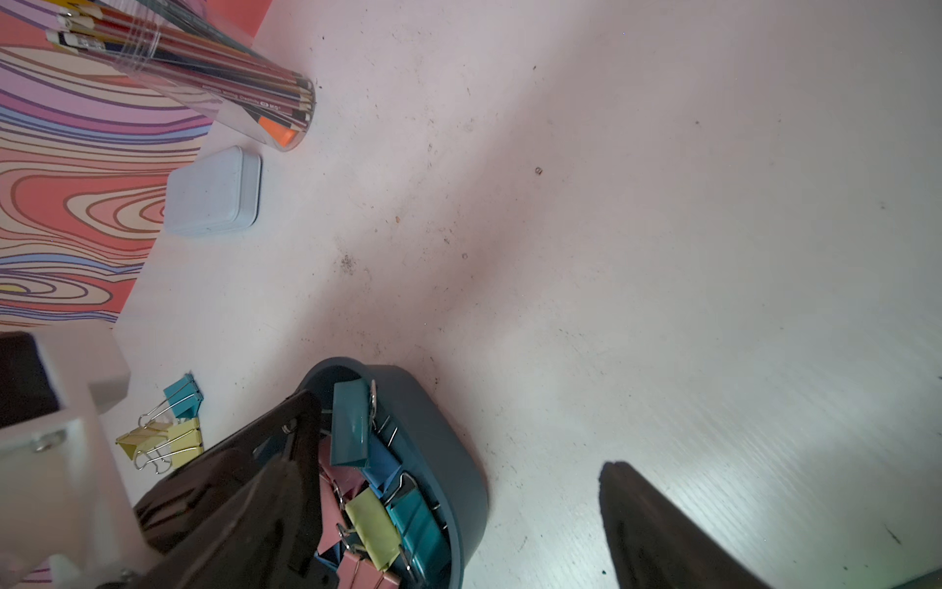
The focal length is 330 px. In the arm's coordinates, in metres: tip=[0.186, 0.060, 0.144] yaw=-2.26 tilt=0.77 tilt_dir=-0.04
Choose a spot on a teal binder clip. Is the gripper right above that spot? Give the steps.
Teal binder clip: pixel (349, 423)
Where the gripper would land: (566, 402)
Error right in the image ≈ -0.126 m
Error up in the image ≈ -0.014 m
Image right, in the arm's axes = (cos(yaw), sin(yaw)) = (cos(-2.26), sin(-2.26)) = (-0.636, -0.772)
Image up, in the arm's axes = (-sin(yaw), cos(yaw)) = (0.772, -0.636)
Move = error right * image right + error up * image up = -0.126 * (-0.636, -0.772) + (-0.014) * (0.772, -0.636) = (0.069, 0.106) m
New position = tip + move = (0.186, 0.060) + (0.069, 0.106) = (0.255, 0.166) m
Distance to move = sqrt(0.069^2 + 0.106^2) = 0.126 m
Lined up (within 0.02 m)? 0.126 >= 0.02, so no
